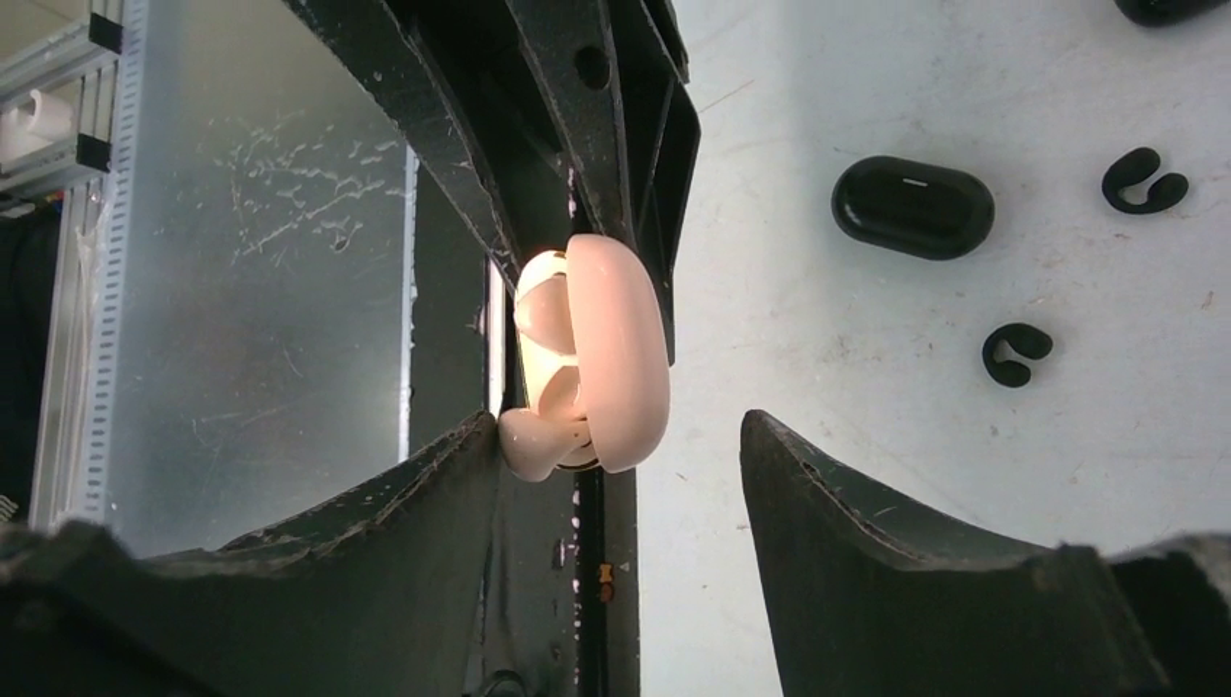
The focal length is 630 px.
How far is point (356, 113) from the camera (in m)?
0.451
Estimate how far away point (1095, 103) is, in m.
0.262
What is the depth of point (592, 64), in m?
0.138
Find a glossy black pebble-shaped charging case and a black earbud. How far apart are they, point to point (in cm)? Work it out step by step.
Glossy black pebble-shaped charging case: pixel (912, 206), depth ≈ 26.7 cm
Black earbud: pixel (1028, 340), depth ≈ 25.4 cm
Gap in the image plane ≈ 7.1 cm
Depth gap = 26.7 − 25.4 = 1.3 cm
Distance = √(gap in the image plane² + depth gap²) = √(7.1² + 1.3²) = 7.2 cm
